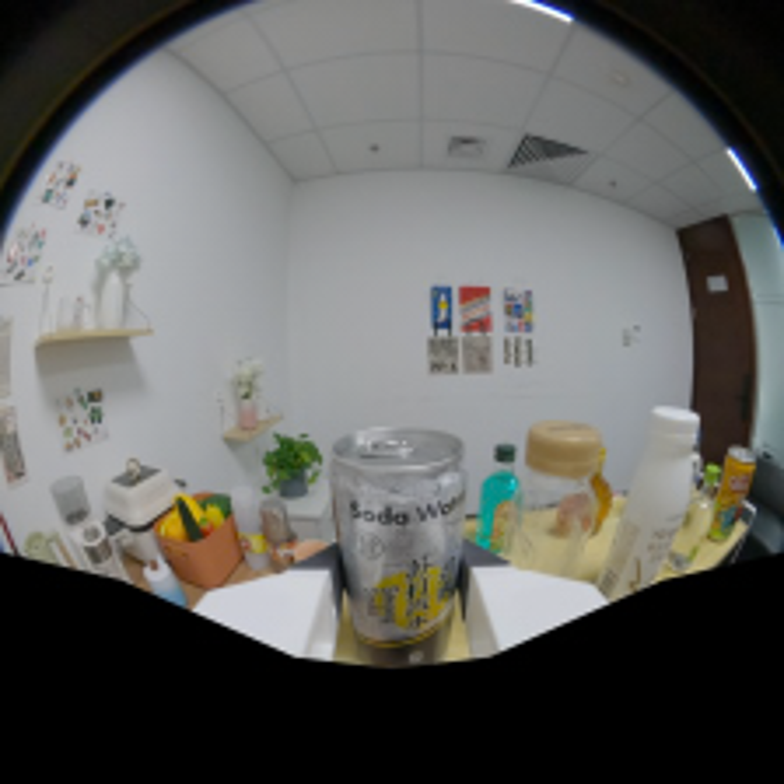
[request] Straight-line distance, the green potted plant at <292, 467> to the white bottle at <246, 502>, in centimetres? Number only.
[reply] 70.2
